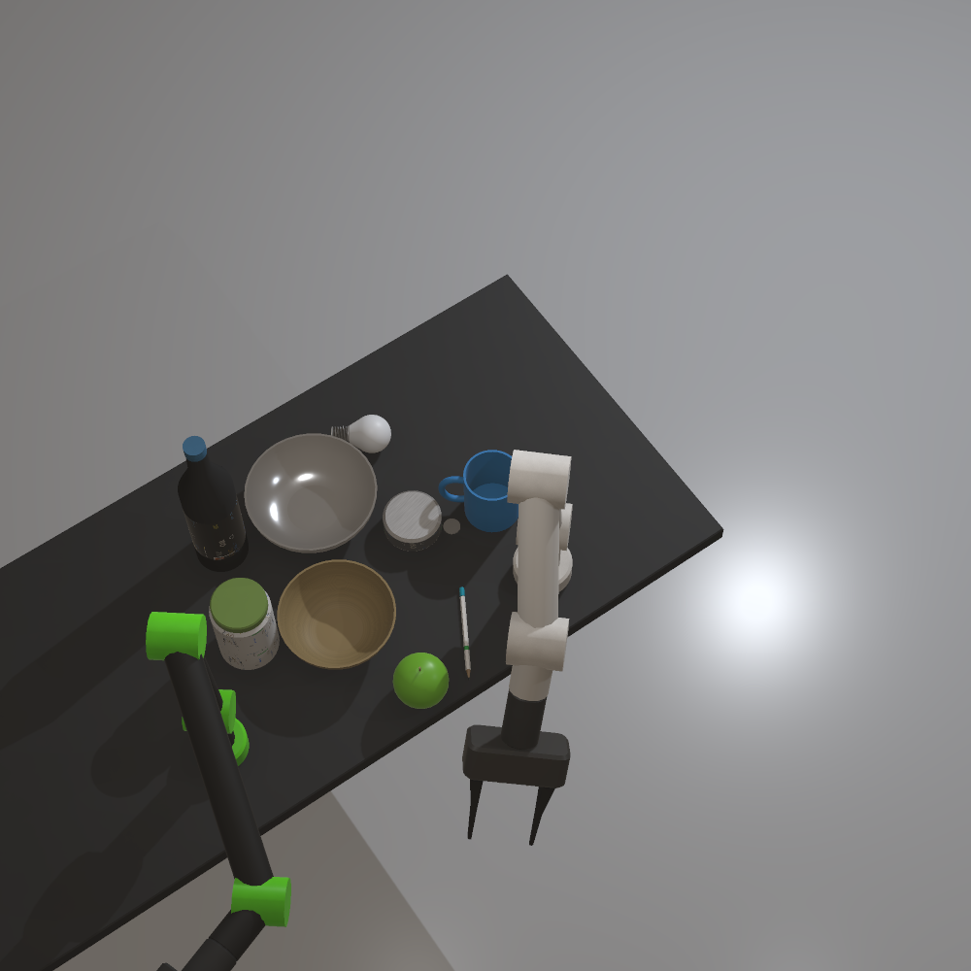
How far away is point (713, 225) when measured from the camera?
395.9cm

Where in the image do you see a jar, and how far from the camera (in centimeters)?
(244,623), 260.9 centimeters

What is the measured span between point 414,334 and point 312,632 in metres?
0.520

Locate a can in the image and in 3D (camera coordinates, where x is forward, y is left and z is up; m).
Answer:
(412,520), at (2.796, 0.105, -0.051)

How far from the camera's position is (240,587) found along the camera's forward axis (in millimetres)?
2634

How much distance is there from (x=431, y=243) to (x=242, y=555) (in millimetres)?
1318

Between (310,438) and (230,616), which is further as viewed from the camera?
(310,438)

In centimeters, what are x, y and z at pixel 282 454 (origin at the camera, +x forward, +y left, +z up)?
(284.8, 29.8, 4.5)

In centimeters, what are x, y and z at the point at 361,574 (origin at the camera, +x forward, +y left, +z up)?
(274.7, 17.5, -12.5)

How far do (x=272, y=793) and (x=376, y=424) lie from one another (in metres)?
0.564

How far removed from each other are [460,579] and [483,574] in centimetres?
3.3

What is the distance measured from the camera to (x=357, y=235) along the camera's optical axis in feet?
12.970

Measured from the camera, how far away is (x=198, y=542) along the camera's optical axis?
2.729 metres

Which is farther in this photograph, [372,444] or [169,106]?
[169,106]

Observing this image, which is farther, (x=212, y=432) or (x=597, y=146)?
(x=597, y=146)

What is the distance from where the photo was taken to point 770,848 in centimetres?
333.6

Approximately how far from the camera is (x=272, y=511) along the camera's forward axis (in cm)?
283.2

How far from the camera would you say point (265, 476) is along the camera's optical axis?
2.839m

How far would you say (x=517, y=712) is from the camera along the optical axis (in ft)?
7.838
